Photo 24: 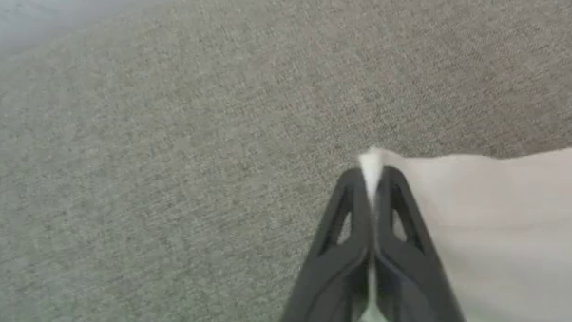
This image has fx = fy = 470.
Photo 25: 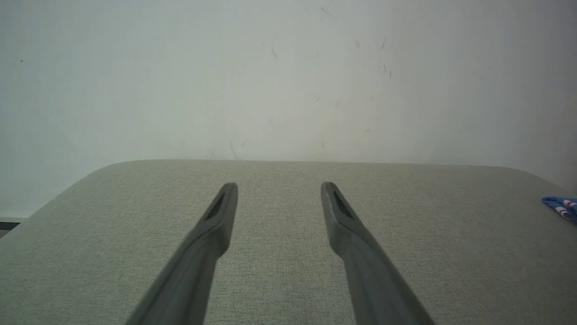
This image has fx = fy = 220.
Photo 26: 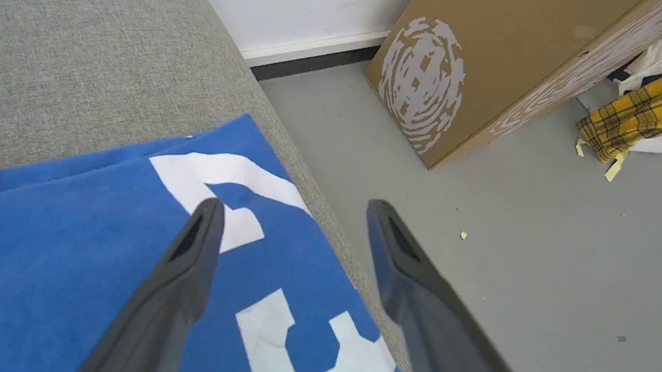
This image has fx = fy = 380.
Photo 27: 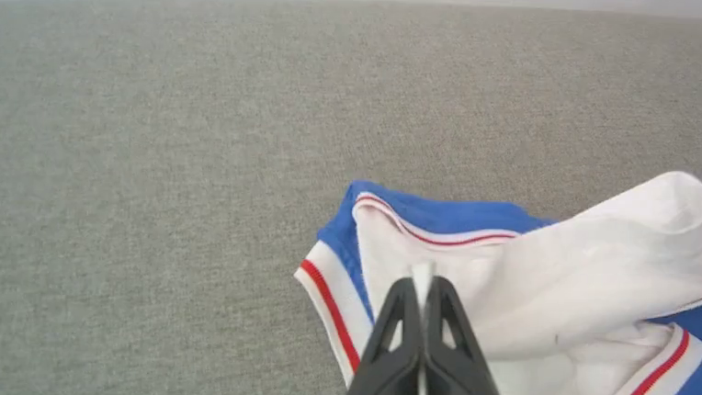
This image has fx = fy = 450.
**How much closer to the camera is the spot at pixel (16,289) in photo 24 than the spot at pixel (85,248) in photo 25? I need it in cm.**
10.2

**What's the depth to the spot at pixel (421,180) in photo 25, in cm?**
43.4

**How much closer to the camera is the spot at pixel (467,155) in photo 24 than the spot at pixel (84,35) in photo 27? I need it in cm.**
20.3

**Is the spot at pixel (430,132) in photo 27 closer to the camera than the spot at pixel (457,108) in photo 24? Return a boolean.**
false

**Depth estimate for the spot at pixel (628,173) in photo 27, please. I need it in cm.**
26.2

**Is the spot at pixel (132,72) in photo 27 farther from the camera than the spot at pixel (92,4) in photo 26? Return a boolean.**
true

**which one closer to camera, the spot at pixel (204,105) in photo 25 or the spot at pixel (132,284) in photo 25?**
spot at pixel (132,284) in photo 25

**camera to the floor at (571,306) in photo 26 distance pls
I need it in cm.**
70.8

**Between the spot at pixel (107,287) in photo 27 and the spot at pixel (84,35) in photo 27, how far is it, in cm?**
21.1

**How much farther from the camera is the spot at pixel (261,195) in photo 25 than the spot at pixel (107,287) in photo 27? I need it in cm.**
15.4

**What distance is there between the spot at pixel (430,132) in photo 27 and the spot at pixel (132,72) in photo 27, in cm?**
18.9

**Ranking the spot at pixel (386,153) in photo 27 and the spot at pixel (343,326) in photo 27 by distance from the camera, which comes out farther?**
spot at pixel (386,153) in photo 27

